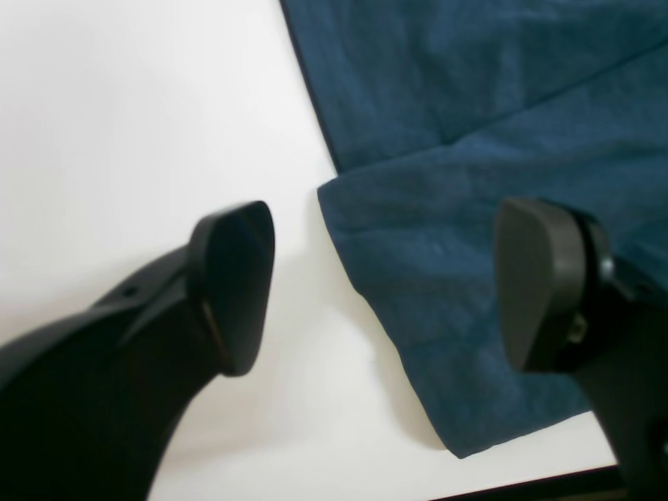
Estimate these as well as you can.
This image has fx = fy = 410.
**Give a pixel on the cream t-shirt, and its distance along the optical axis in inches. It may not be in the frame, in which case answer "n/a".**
n/a

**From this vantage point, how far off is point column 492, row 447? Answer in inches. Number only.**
7.4

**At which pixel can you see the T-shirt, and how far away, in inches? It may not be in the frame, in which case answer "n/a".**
column 582, row 127, 5.9 in

